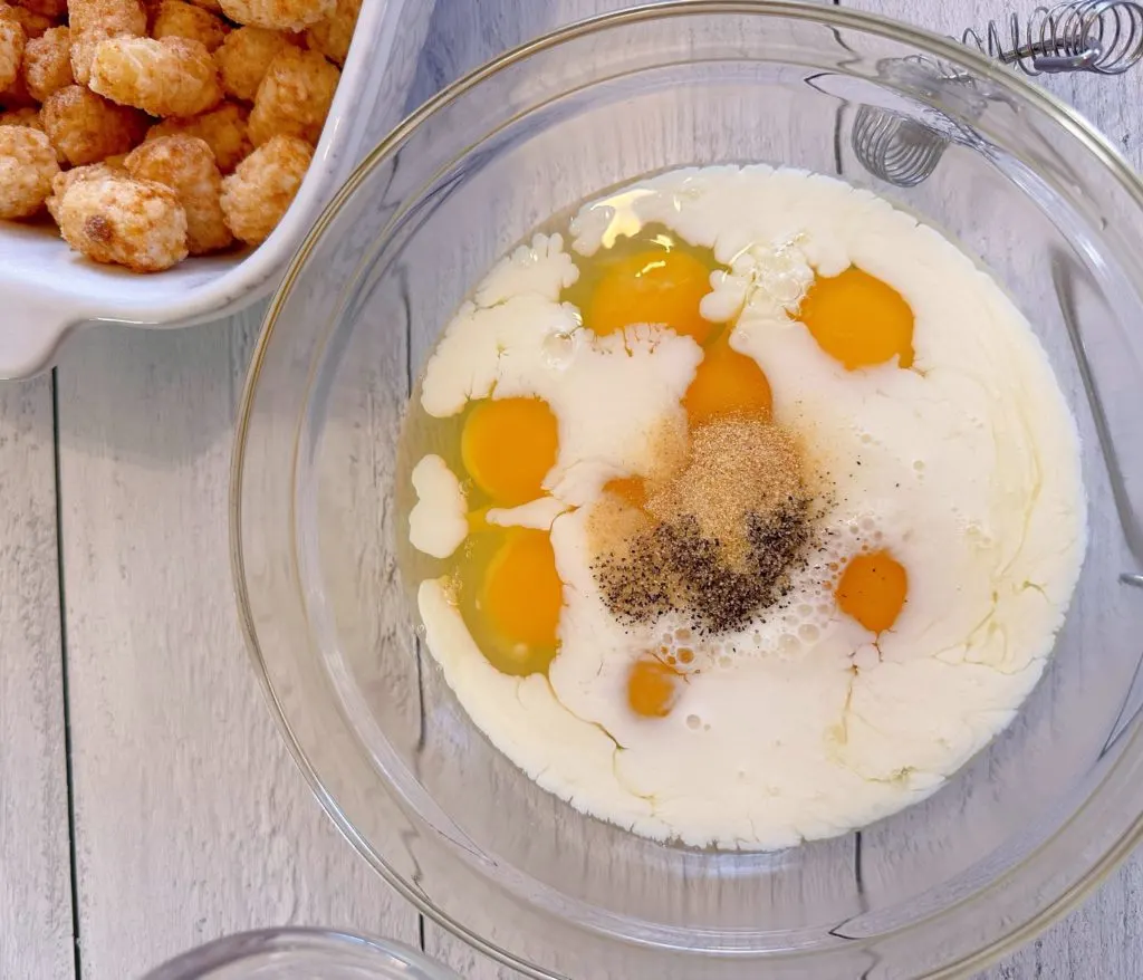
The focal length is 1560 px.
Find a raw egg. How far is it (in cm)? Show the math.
Position in the image: (521, 602)
Edges: (518, 672), (525, 528)
Apparent size = √((525 − 518)² + (672 − 528)²) = 144 px
True size ≈ 4.5 cm
Depth = focal length × true size ÷ apparent size = 1560 × 4.5 ÷ 144 = 48.8 cm
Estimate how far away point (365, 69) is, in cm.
42.6
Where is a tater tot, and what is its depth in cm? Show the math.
Position in the image: (156, 75)
Edges: (92, 64), (221, 86)
Apparent size = √((221 − 92)² + (86 − 64)²) = 131 px
True size ≈ 3.8 cm
Depth = focal length × true size ÷ apparent size = 1560 × 3.8 ÷ 131 = 45.3 cm
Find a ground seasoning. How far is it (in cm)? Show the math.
Position in the image: (709, 530)
Edges: (613, 613), (798, 455)
Apparent size = √((798 − 613)² + (613 − 455)²) = 243 px
True size ≈ 7.4 cm
Depth = focal length × true size ÷ apparent size = 1560 × 7.4 ÷ 243 = 47.5 cm
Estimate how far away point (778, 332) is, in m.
0.48
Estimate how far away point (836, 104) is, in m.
0.49
